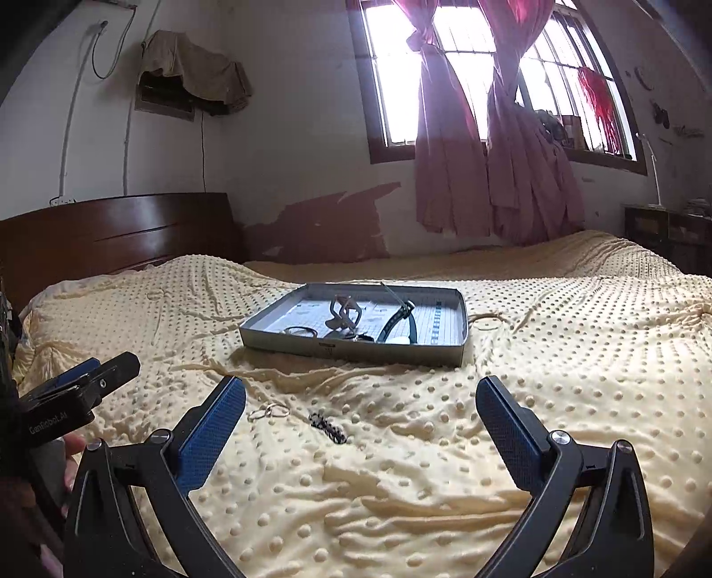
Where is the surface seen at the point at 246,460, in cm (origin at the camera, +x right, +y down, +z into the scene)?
(-9.3, 13.4, 18.8)

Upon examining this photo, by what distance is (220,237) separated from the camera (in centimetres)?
131.5

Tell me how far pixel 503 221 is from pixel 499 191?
147 millimetres

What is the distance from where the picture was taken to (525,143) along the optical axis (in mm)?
976

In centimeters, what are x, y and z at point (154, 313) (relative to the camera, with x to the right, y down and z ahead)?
(-49.0, 3.1, 52.8)

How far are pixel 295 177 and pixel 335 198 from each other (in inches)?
10.24

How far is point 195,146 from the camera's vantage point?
3.703ft

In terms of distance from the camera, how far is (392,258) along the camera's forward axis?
1280mm

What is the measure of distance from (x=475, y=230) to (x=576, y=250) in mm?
490

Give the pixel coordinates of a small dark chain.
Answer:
(326,427)

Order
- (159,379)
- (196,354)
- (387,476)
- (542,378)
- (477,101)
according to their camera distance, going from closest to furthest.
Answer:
(387,476) → (542,378) → (159,379) → (196,354) → (477,101)

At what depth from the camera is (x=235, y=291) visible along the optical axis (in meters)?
0.695

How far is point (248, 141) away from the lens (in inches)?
51.92

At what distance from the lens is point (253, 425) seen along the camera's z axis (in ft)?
0.840

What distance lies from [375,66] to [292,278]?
123.2cm

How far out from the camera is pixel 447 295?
0.532 m

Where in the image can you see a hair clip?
[344, 312]

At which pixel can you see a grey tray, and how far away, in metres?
(284, 337), 0.386 metres

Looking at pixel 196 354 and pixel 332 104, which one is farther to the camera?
pixel 332 104
